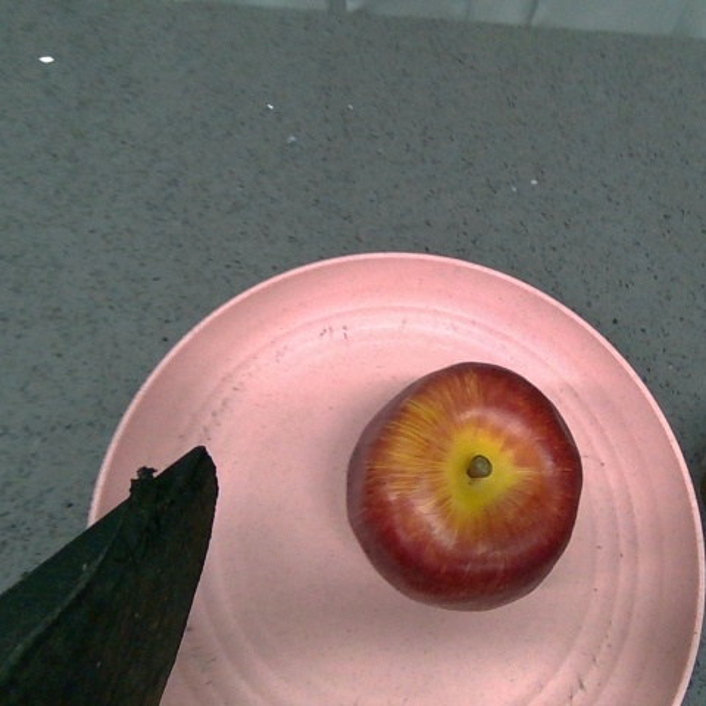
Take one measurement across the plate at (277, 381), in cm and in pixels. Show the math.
Real size ≈ 22.0 cm
Opposite edges: (99, 479), (689, 479)
Size in the image = 689 - 99 = 590 px
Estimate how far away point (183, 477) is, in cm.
8.9
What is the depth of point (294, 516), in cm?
23.4
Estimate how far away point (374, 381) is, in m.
0.26
